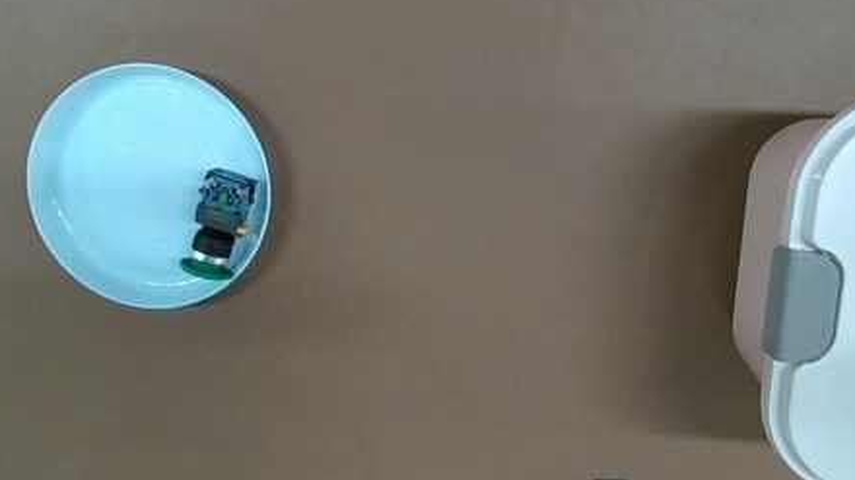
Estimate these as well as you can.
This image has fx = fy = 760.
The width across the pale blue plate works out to 18.4 cm.
